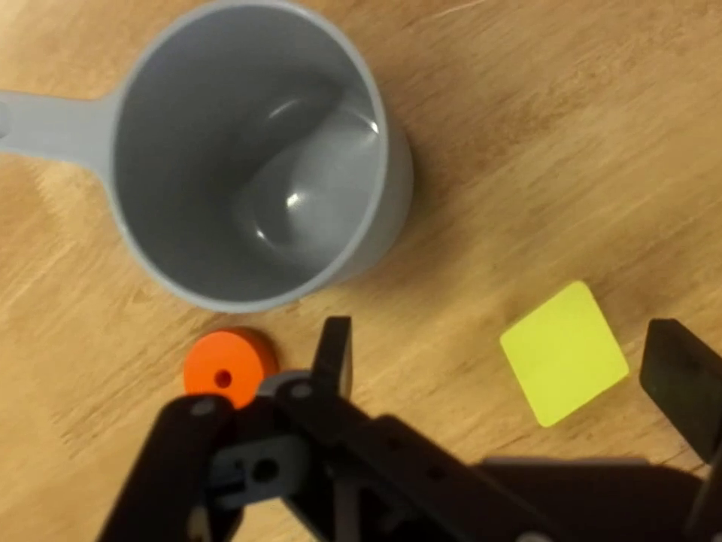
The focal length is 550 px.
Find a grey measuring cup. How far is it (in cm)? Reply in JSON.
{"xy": [249, 165], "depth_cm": 20.8}
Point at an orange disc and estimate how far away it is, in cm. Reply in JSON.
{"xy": [226, 366], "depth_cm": 20.7}
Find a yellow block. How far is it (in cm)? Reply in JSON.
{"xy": [565, 354], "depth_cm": 15.0}
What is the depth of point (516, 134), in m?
0.186
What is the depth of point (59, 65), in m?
0.239
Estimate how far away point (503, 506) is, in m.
0.075
